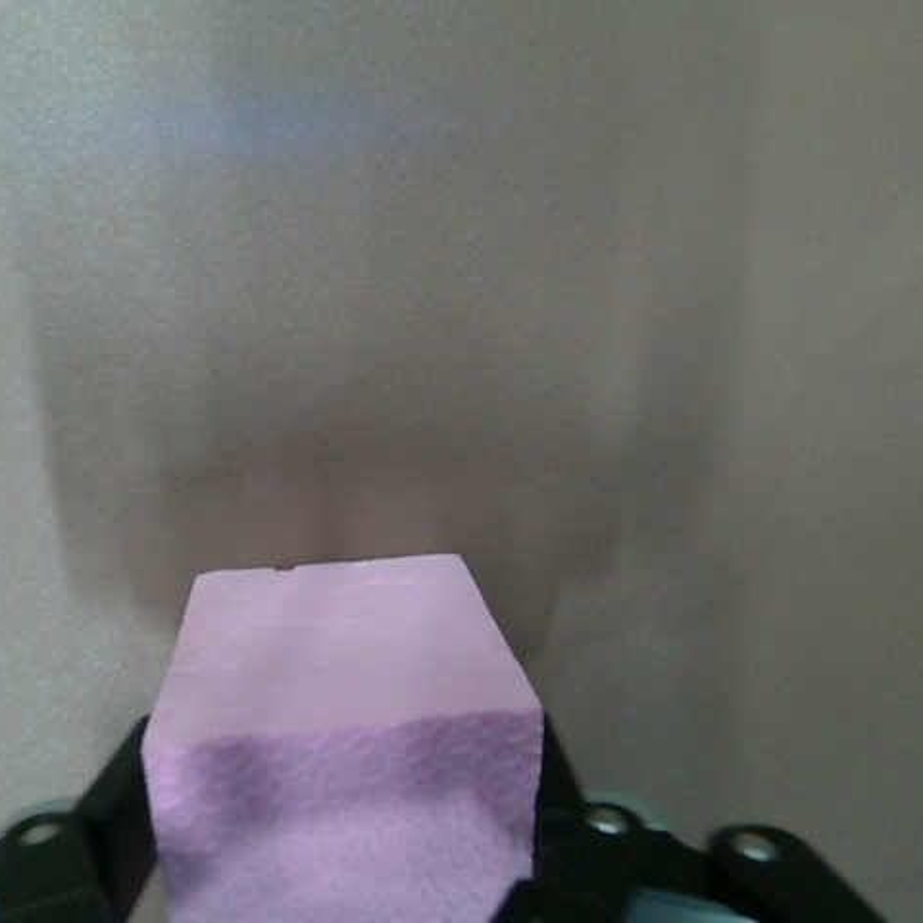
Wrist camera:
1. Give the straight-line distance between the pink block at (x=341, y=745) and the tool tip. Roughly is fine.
6 centimeters
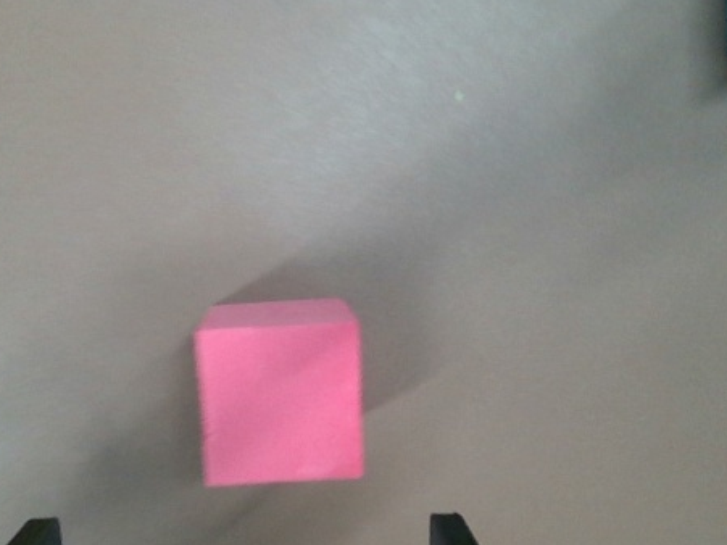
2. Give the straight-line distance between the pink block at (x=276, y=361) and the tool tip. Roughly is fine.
7 centimeters
